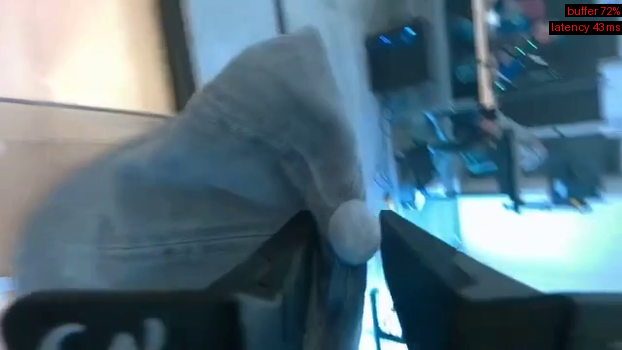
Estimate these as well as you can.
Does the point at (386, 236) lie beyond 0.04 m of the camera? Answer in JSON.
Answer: {"answer": true}
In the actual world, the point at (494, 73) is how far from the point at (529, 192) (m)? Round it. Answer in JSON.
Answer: {"answer_m": 1.0}
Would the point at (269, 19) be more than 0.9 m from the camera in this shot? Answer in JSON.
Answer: {"answer": true}
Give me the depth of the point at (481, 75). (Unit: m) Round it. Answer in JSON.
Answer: {"answer_m": 2.4}
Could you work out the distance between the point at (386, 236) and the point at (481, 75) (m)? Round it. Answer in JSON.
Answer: {"answer_m": 2.7}
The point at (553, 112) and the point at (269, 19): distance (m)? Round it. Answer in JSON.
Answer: {"answer_m": 2.4}
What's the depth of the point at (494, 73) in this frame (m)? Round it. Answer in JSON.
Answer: {"answer_m": 2.4}
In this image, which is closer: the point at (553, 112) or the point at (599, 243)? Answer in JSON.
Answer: {"answer": "point at (553, 112)"}
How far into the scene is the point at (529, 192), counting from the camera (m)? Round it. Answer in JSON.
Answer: {"answer_m": 2.5}
